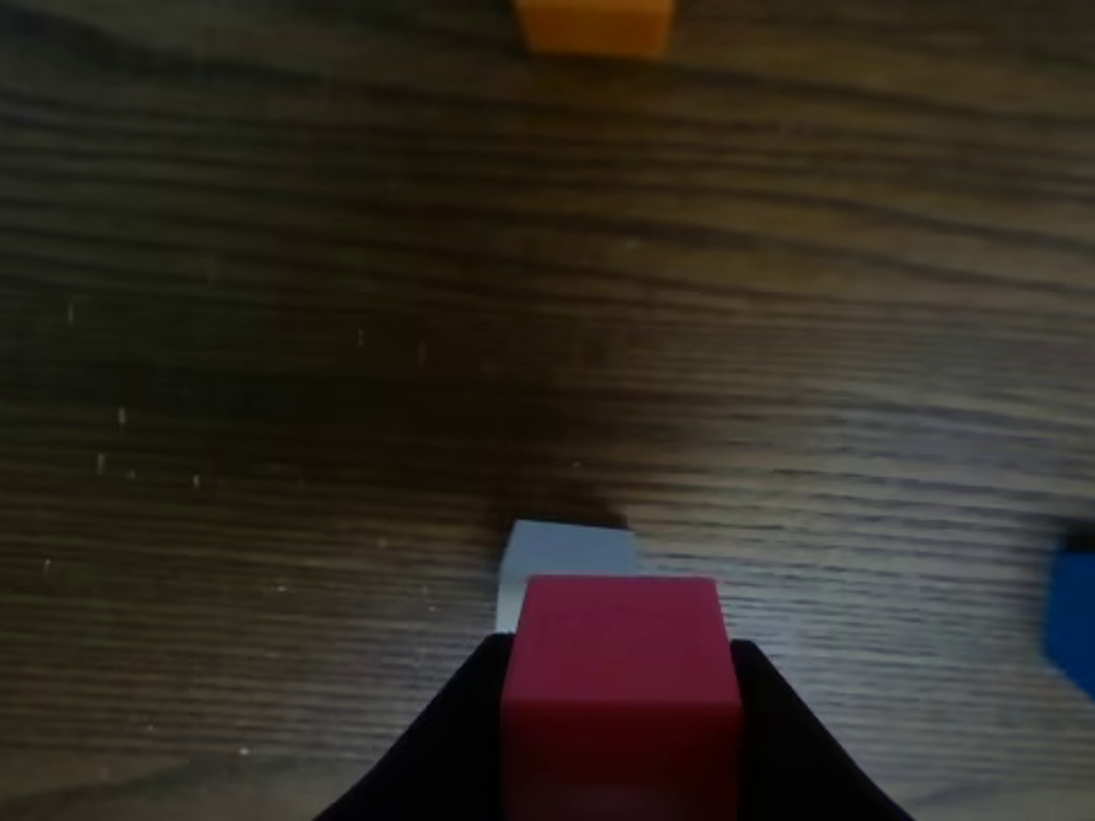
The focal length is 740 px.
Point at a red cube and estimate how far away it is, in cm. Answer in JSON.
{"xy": [619, 703], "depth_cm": 7.6}
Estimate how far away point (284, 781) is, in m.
0.172
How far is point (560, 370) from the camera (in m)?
0.158
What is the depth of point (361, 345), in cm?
15.6
